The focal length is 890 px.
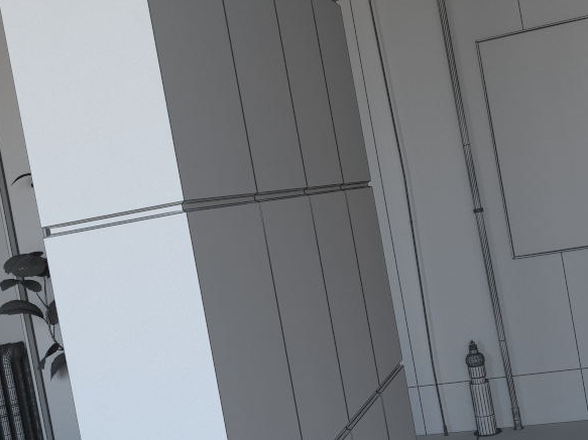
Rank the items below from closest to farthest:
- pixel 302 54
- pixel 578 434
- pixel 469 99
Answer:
pixel 302 54, pixel 578 434, pixel 469 99

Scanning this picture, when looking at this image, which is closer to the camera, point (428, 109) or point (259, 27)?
point (259, 27)

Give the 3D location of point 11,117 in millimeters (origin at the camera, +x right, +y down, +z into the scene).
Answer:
(-1774, -646, 5633)

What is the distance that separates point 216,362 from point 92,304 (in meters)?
0.34

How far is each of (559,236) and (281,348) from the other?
3.22 meters

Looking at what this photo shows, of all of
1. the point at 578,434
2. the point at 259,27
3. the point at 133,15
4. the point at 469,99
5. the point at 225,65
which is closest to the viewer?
the point at 133,15

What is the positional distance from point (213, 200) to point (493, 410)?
12.0 feet

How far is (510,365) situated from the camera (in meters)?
5.45

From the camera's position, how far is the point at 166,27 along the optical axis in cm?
215

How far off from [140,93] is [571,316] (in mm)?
3910

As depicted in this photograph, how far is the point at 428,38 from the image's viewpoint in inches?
216

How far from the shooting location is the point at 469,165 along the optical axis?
17.6 feet

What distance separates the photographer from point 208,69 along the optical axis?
2359 millimetres

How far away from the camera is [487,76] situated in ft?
17.6

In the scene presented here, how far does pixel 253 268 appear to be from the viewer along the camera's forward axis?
2.43 metres

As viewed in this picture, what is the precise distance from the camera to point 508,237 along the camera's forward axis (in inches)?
213

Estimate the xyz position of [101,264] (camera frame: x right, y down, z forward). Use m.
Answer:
(-0.46, 0.11, 2.15)

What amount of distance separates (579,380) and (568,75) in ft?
5.95

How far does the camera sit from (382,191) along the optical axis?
562 cm

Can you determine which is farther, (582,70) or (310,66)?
(582,70)

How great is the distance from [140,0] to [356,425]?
1.72m

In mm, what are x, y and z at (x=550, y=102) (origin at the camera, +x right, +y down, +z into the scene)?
(1508, -694, 5276)
